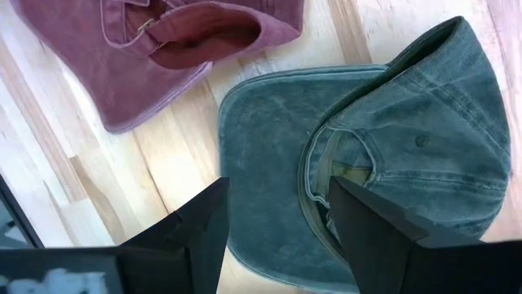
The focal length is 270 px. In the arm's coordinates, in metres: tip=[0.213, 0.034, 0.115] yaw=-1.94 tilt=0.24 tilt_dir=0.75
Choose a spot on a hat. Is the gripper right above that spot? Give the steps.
Hat: at (394, 126)
Where the gripper would land: (303, 133)
Gap right in the image ≈ 0.068 m
Gap up in the image ≈ 0.009 m
Image right, in the arm's axes = (cos(yaw), sin(yaw)) = (cos(-1.94), sin(-1.94)) = (-0.361, -0.933)
Image up, in the arm's axes = (-sin(yaw), cos(yaw)) = (0.933, -0.361)
Move = gap right * image right + gap up * image up = 0.068 * (-0.361, -0.933) + 0.009 * (0.933, -0.361) = (-0.016, -0.067) m
Target = tip + move = (0.213, 0.034) + (-0.016, -0.067) = (0.197, -0.033) m
Distance to move = sqrt((-0.016)^2 + (-0.067)^2) = 0.069 m
Lined up (within 0.02 m)? 0.069 >= 0.02, so no
